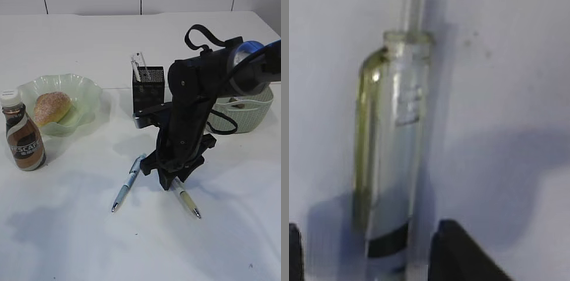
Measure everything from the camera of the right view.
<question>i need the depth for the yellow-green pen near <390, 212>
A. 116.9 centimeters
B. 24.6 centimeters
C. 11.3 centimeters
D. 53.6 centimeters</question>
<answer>C.</answer>
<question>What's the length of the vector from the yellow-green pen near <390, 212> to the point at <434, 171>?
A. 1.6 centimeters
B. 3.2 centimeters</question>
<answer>A.</answer>
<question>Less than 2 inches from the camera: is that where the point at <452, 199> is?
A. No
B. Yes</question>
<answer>A.</answer>
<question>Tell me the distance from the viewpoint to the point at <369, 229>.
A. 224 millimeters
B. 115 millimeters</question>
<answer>B.</answer>
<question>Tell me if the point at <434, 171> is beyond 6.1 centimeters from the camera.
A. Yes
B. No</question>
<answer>A.</answer>
